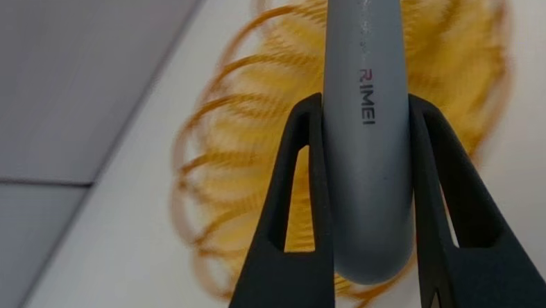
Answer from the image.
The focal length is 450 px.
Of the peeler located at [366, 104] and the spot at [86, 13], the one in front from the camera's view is the peeler located at [366, 104].
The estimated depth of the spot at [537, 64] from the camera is 8.0 inches.
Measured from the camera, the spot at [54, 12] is 8.9 inches away.
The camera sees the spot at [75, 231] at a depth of 11.9 inches.
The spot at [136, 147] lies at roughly 11.5 inches from the camera.
